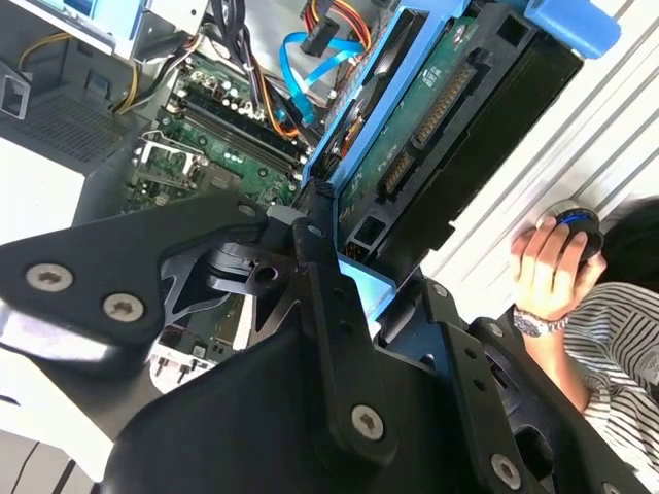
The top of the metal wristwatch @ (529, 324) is 0.05 metres above the tabletop.
